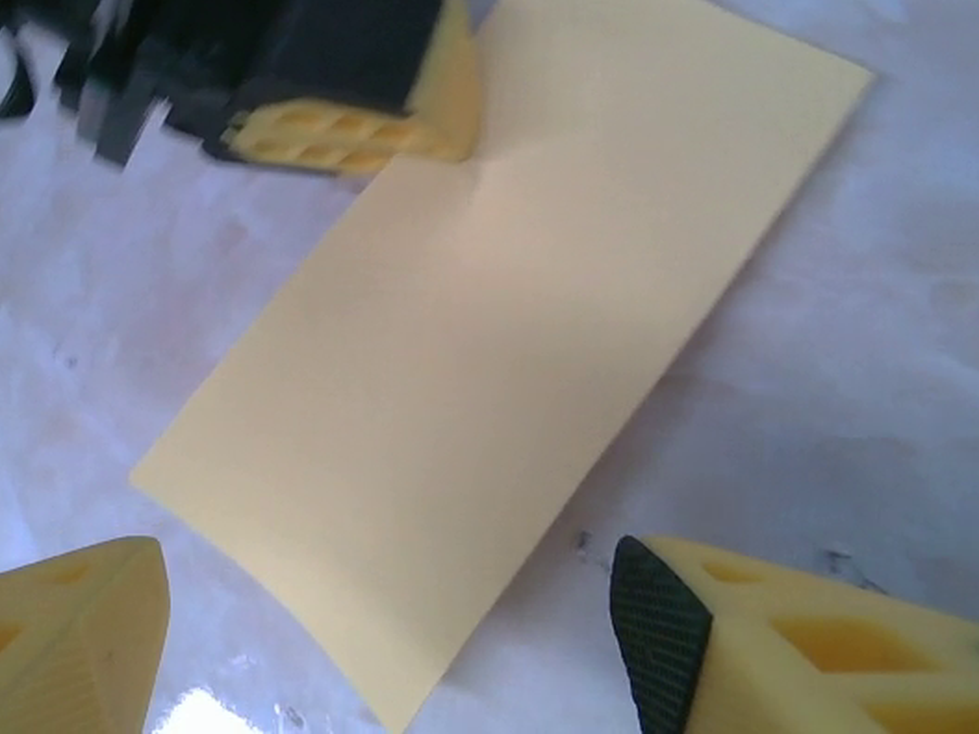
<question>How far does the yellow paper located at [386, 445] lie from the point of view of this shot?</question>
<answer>19.9 cm</answer>
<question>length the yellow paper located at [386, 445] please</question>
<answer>20.9 cm</answer>
